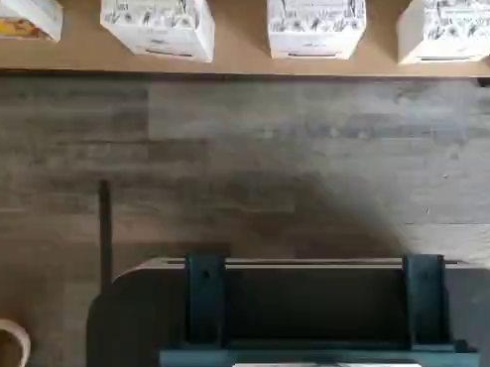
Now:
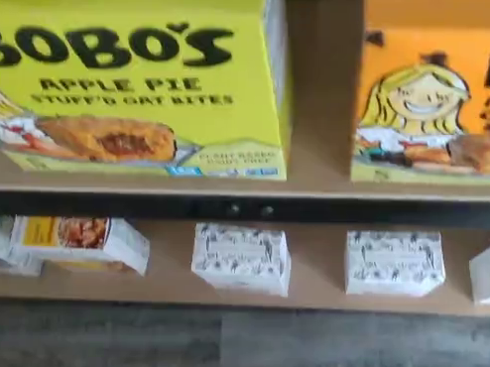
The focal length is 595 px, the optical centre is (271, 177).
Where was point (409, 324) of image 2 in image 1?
[335, 90]
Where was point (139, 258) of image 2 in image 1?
[49, 21]
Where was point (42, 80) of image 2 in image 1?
out of view
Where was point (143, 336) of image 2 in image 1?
[67, 108]
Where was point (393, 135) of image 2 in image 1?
out of view
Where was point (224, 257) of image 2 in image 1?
[135, 8]
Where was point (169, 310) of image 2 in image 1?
[91, 82]
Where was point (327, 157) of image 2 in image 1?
out of view
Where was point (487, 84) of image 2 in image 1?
out of view
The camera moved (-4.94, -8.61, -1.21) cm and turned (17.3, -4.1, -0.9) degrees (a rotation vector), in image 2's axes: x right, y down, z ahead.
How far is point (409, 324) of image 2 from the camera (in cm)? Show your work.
In image 1: (335, 90)
Lens distortion: small
Without the rotation = (335, 90) rotated by (-17.3, 4.1, 0.9) degrees = (379, 273)
Disparity in y = 273 − 324 = -51 px
Pixels from centre = 273 − 177 = 96 px
Depth = (focal length × move down − pixels from centre × move ahead) ÷ disparity = (595 × (-8.61) − 96 × (-1.21)) ÷ (-51) = (-5122.95 − (-116.16)) ÷ (-51) = -5006.79 ÷ (-51) = 98.2 cm
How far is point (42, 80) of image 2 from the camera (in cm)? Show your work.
In image 1: out of view, so can't triangulate
Estimated depth ≈ 24.3 cm
